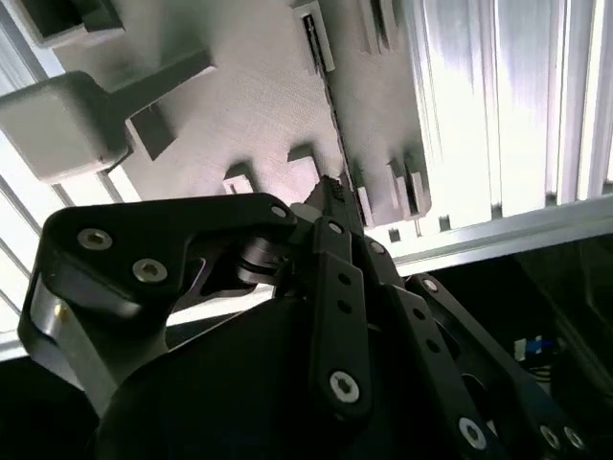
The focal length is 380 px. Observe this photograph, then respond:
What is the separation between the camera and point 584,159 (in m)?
0.26

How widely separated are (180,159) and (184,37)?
0.257ft

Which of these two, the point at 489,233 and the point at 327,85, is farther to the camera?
the point at 489,233

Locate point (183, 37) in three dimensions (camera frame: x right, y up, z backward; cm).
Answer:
(-7.3, 11.3, -22.5)

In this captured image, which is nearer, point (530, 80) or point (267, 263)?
point (267, 263)

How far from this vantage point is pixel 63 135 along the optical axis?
114 millimetres

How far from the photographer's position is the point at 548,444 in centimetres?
7.9

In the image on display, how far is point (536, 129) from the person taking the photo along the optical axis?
9.98 inches

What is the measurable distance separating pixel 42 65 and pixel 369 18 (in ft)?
0.68

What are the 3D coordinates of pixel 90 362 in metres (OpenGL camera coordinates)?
(-0.040, -0.025, -0.070)

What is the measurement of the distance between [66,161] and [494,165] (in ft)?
0.85

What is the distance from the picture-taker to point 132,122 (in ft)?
0.70

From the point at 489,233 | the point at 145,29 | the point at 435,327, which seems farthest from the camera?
the point at 489,233

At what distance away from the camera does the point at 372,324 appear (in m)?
0.10

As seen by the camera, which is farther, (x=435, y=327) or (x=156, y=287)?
(x=435, y=327)

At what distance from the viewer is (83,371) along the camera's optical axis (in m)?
0.07

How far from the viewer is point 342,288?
0.302 ft

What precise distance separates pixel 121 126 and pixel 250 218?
0.06m

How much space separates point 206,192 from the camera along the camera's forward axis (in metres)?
0.28

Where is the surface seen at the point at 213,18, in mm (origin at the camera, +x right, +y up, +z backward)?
(-54, 121, -219)

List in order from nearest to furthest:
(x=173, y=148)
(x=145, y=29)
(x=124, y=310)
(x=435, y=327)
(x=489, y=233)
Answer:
(x=124, y=310)
(x=435, y=327)
(x=145, y=29)
(x=173, y=148)
(x=489, y=233)

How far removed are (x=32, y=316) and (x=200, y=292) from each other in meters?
0.04
